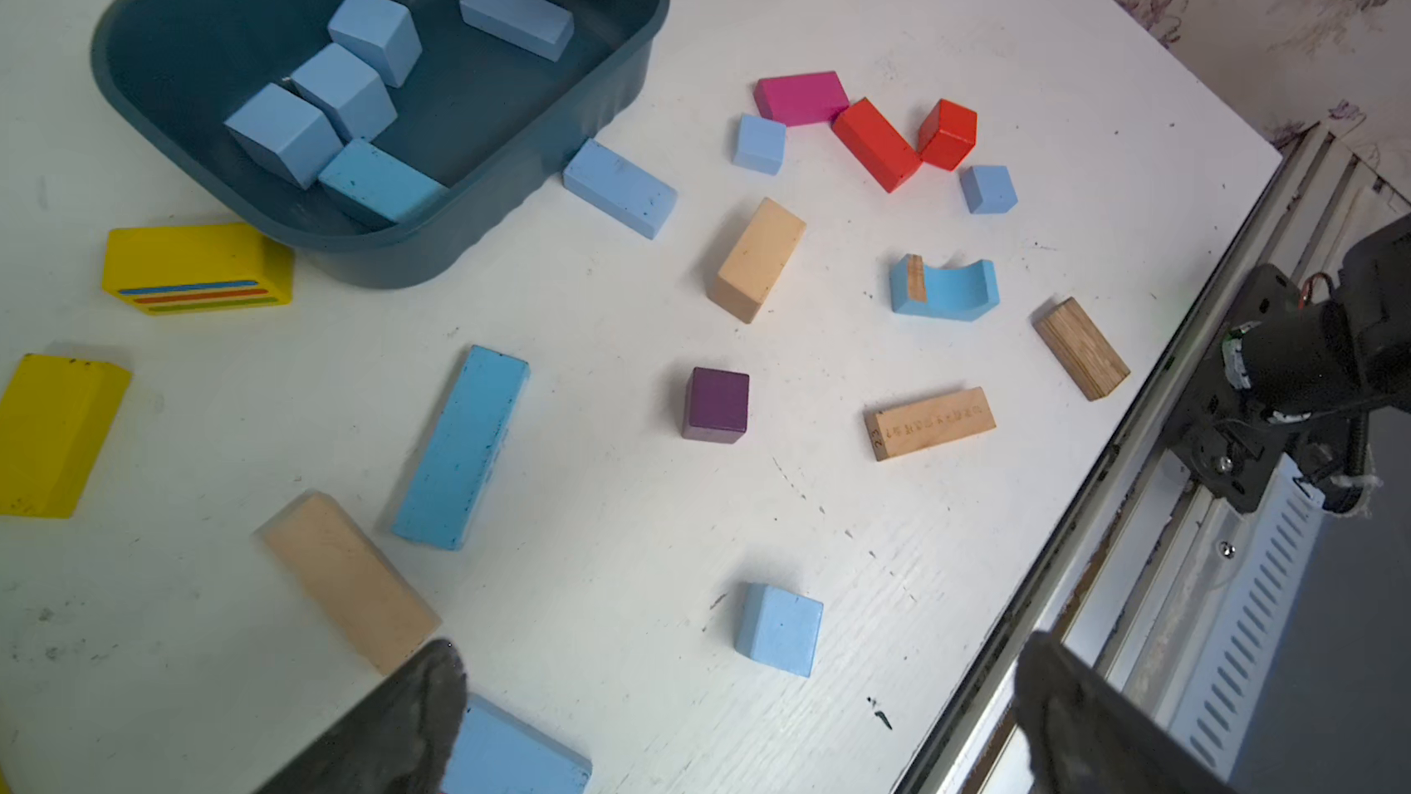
Hey, how wide's the long plank near x=461, y=447? Report lengths in cm. Number only. Answer: 3.2
Guess how far the white table near x=613, y=513 is from the lens. Report lengths in cm. Number only. Answer: 28.0
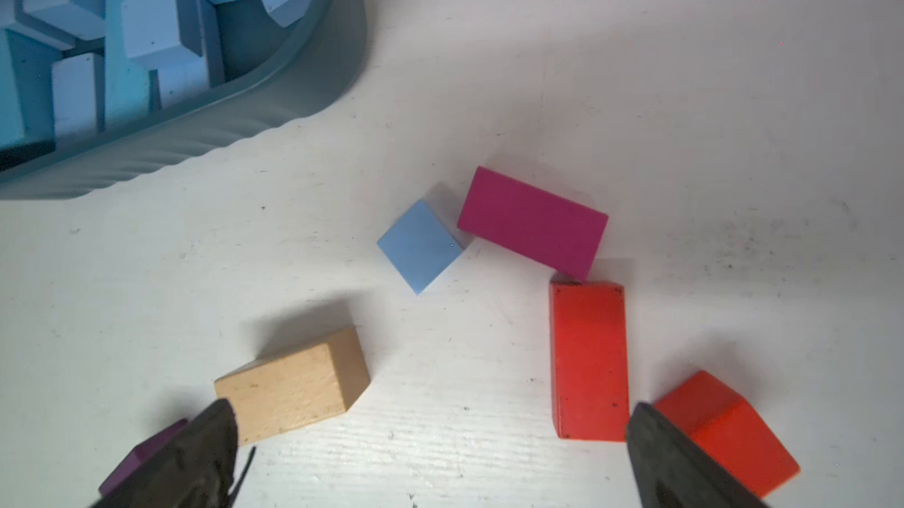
Guess how far the pink block near x=532, y=222 is from the lens. Report lengths in cm. Number only. Answer: 16.5
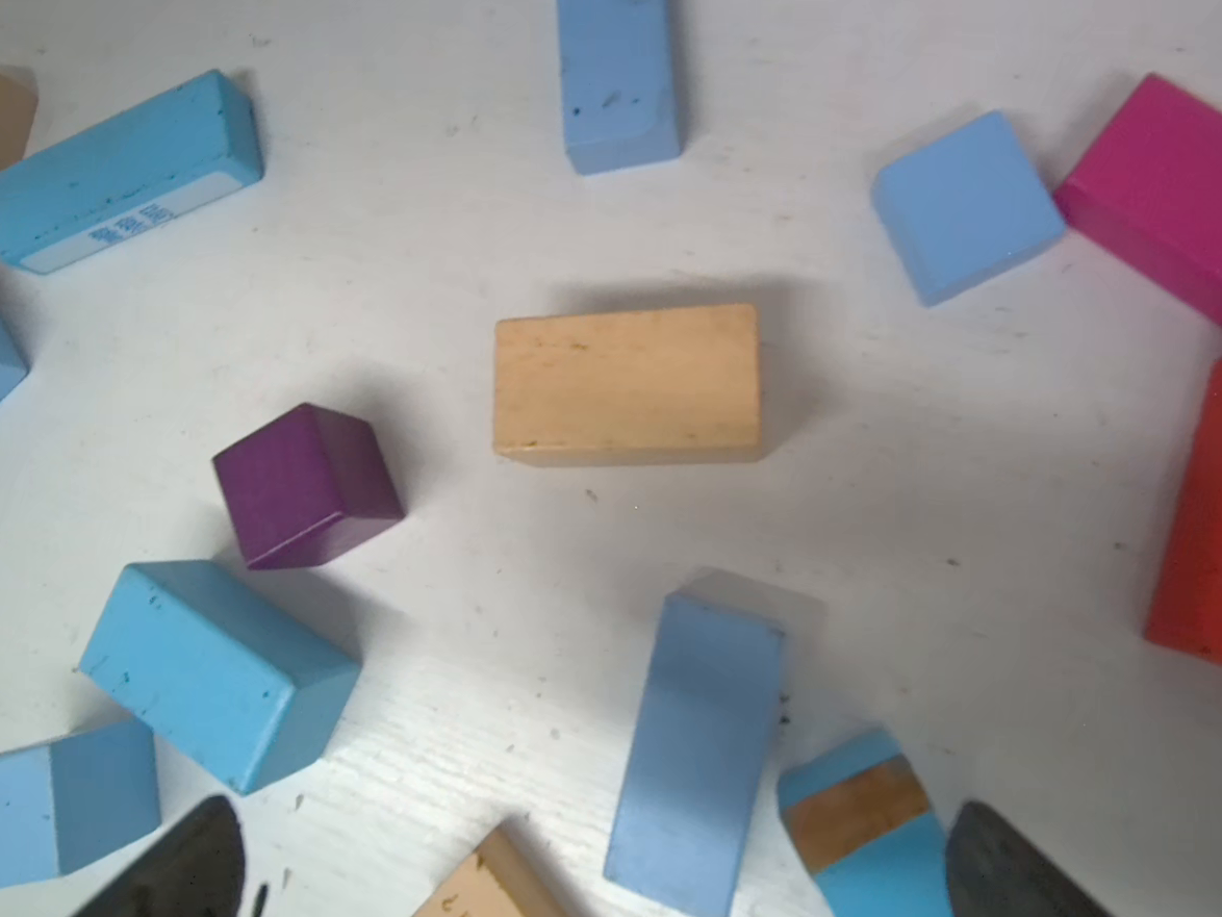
Guess how far the notched blue block near x=877, y=883 is from the lens. Report lengths in cm. Number only. Answer: 14.3
